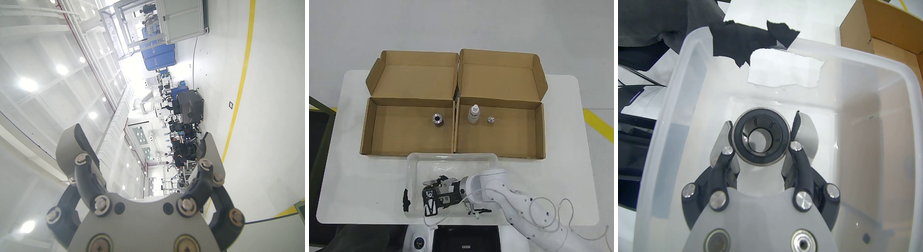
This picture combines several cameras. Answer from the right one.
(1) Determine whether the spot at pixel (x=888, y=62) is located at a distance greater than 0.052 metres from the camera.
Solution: Yes
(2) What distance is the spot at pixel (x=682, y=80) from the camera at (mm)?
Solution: 78 millimetres from the camera.
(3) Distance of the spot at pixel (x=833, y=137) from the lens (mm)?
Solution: I'd say 173 millimetres.
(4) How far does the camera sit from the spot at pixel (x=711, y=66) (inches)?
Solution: 4 inches or so.
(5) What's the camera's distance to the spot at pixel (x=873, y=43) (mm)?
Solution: Depth: 215 millimetres.
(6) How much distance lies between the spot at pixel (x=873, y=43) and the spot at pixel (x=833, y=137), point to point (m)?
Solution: That's roughly 0.23 metres.
